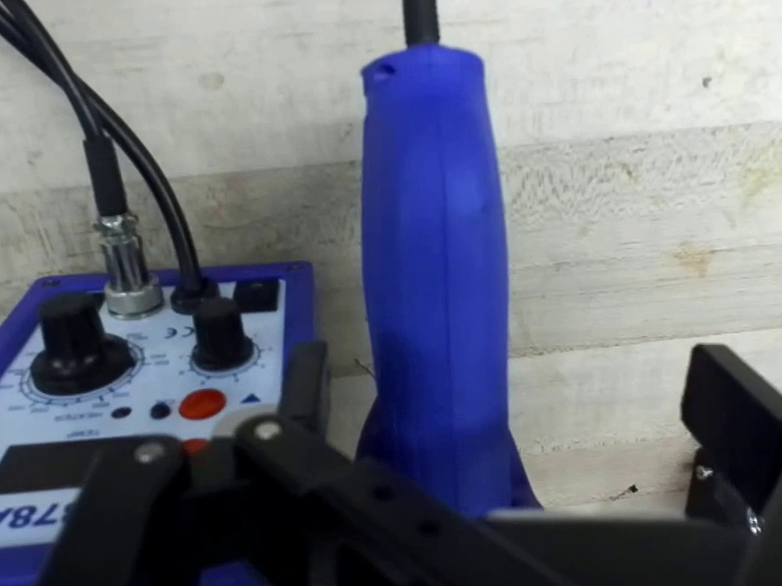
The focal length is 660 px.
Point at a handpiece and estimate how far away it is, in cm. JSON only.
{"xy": [439, 271], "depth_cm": 15.9}
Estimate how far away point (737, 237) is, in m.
0.27
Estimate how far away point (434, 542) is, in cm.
8.2
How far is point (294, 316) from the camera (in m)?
0.21
